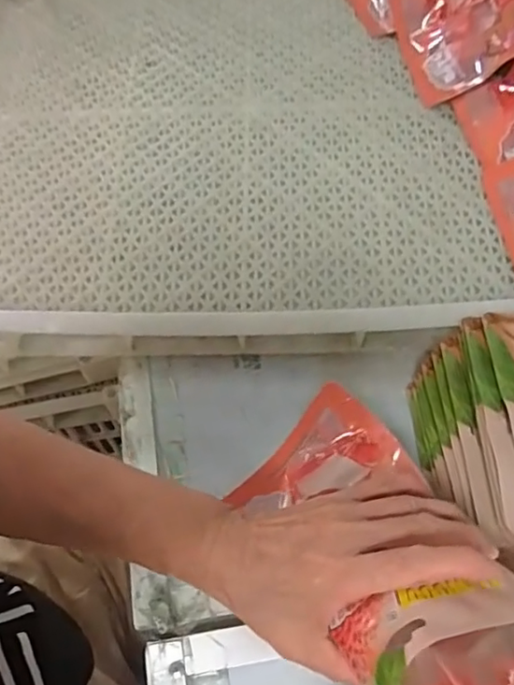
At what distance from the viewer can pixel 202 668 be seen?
0.357m

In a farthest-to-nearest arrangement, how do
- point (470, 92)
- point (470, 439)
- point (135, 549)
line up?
1. point (470, 92)
2. point (470, 439)
3. point (135, 549)

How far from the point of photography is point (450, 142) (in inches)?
23.03

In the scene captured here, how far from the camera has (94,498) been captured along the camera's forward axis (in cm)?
31.1

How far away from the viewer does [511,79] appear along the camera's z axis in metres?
0.589

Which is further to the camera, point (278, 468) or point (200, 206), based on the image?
point (200, 206)

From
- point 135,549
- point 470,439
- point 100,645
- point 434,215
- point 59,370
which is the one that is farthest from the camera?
point 59,370

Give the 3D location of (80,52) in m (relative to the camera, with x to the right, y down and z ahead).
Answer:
(-0.181, -0.287, 0.711)

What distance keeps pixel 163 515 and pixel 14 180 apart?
0.407m

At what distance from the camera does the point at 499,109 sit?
0.578 m

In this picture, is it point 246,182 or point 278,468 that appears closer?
point 278,468

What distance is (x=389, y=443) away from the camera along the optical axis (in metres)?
0.386

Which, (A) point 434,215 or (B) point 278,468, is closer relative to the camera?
(B) point 278,468

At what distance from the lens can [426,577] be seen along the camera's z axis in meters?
0.261

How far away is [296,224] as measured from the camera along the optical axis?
21.55 inches

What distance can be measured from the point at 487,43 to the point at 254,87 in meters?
0.215

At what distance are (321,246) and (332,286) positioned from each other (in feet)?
0.138

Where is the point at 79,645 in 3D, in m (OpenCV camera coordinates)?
(-0.128, 0.218, 0.401)

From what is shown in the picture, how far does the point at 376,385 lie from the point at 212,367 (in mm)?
131

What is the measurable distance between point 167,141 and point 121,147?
0.044 metres

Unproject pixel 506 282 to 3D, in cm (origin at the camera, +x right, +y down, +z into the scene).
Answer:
(20.1, -4.3, 49.8)

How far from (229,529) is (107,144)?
43.1 cm

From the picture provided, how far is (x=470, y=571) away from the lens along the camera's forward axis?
25.7 centimetres
